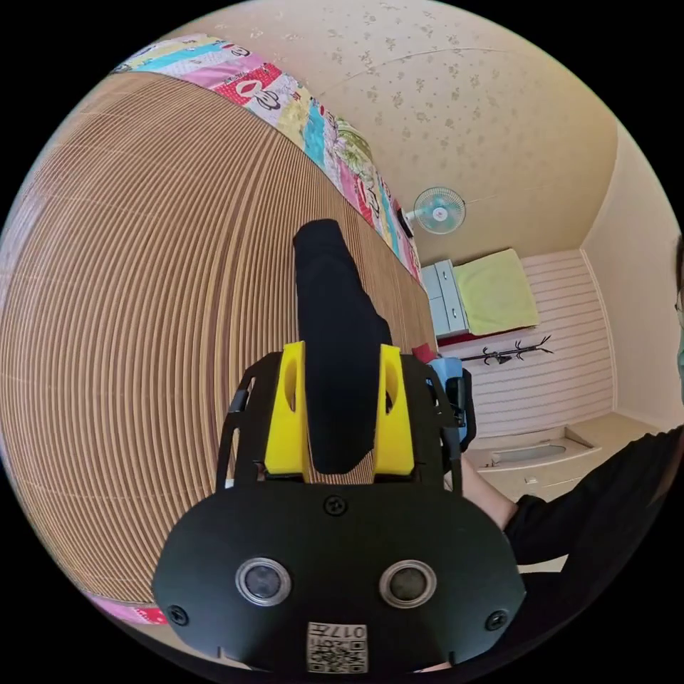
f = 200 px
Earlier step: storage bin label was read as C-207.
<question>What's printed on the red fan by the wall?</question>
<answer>The fan isn't red, it's light teal or green.</answer>
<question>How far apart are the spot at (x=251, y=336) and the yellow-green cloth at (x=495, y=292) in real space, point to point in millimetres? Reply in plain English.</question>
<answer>The actual distance between the spot at (x=251, y=336) and the yellow-green cloth at (x=495, y=292) is close to 2080mm.</answer>
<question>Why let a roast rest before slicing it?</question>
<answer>Resting helps the meat hold on to its juices so less runs out when you cut it.</answer>
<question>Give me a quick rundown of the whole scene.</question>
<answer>It's a fisheye view of a bedroom, with a gripper over a striped brown mat edged by colorful patchwork-print fabric. A black piece of fabric lies at the jaws, and a person in dark clothing is on the right. A fan, drawers with a cloth on top, and a wall rack are in the background.</answer>
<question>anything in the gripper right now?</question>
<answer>Yes, a black piece of fabric that looks like a sock is between the jaws.</answer>
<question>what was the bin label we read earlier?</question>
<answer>The bin label was C-207.</answer>
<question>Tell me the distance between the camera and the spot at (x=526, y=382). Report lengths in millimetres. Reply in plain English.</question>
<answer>The image puts the spot at (x=526, y=382) at a depth of 1496mm.</answer>
